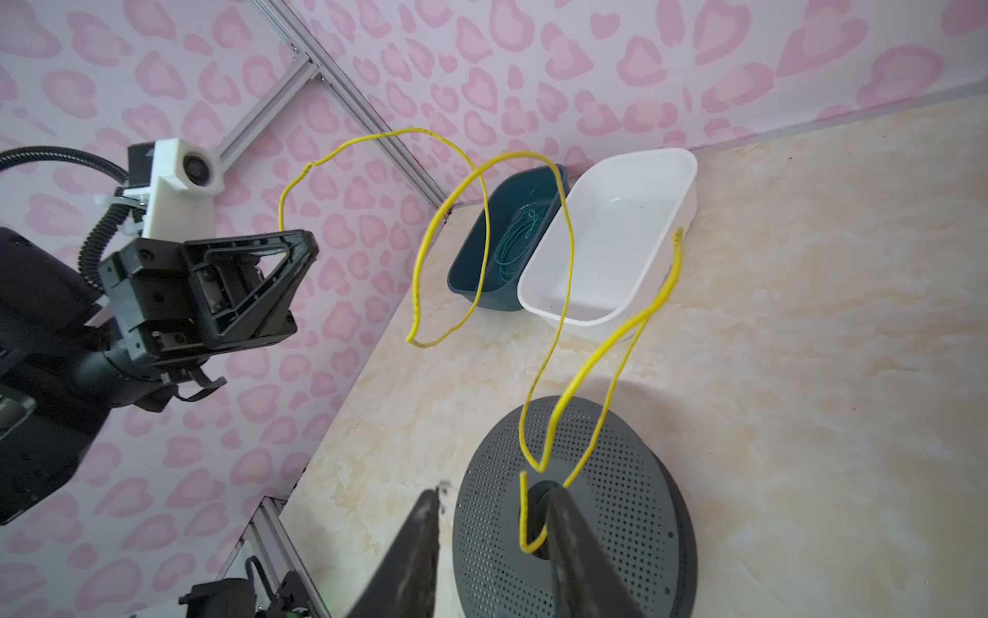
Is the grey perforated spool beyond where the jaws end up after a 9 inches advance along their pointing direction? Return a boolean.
False
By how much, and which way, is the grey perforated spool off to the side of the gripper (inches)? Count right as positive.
+4.1
